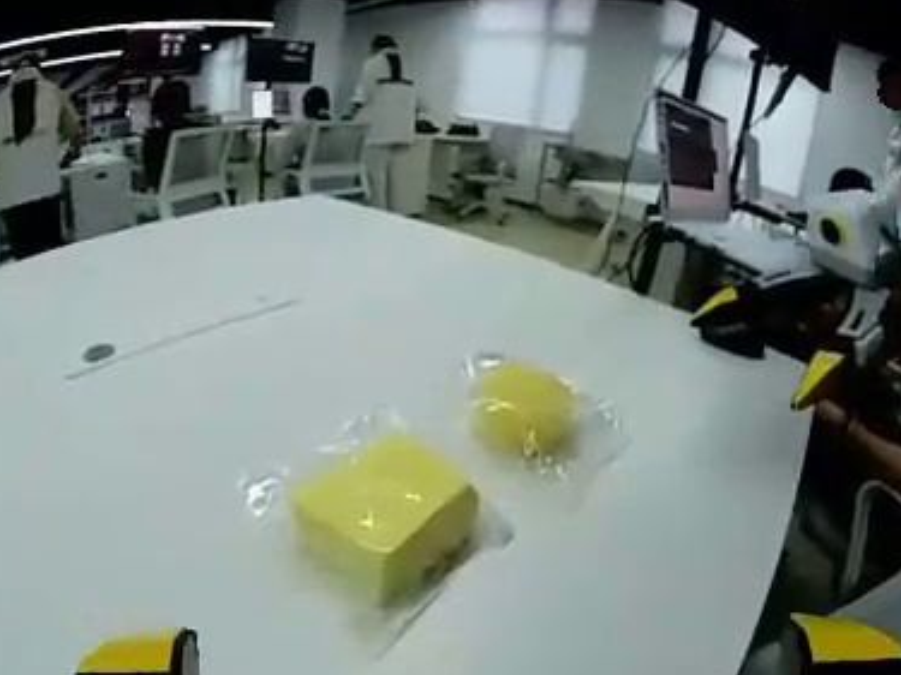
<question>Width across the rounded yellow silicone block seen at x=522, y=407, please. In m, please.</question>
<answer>The true width of the rounded yellow silicone block seen at x=522, y=407 is 0.075 metres.</answer>
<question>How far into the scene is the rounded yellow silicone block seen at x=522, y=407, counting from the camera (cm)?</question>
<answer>The camera is separated from the rounded yellow silicone block seen at x=522, y=407 by 37.6 centimetres.</answer>
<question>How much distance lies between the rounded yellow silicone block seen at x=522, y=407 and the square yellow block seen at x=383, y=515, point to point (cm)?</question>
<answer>Between the rounded yellow silicone block seen at x=522, y=407 and the square yellow block seen at x=383, y=515, the distance is 15.2 centimetres.</answer>
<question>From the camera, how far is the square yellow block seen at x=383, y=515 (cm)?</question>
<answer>From where the picture was taken, the square yellow block seen at x=383, y=515 is about 25.9 centimetres away.</answer>
